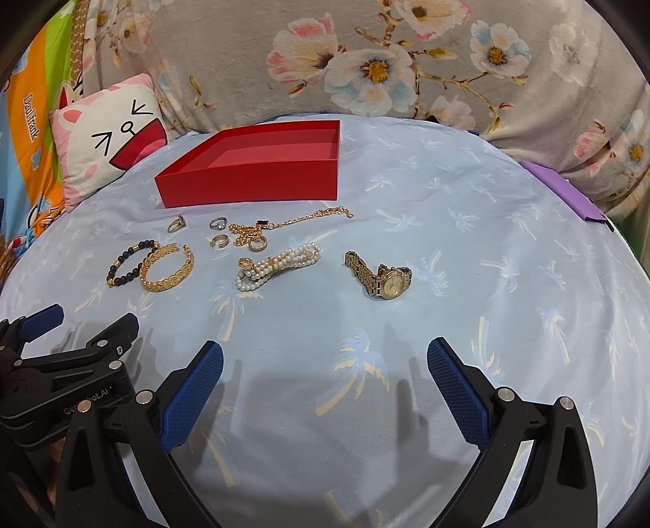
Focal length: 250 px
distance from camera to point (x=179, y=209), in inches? 11.2 inches
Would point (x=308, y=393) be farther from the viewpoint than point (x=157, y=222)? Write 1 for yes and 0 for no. 0
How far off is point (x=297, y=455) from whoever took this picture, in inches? 4.0 inches
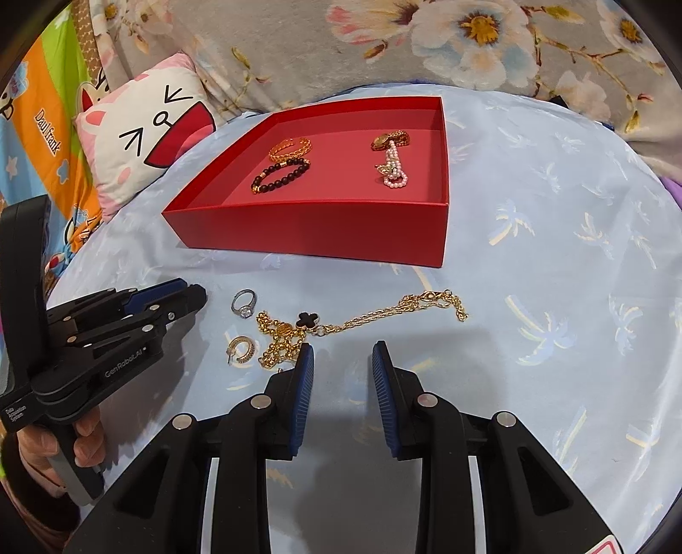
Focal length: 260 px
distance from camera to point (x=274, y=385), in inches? 3.6 inches
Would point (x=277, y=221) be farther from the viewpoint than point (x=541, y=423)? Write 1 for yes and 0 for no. 1
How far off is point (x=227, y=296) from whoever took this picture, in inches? 7.2 inches
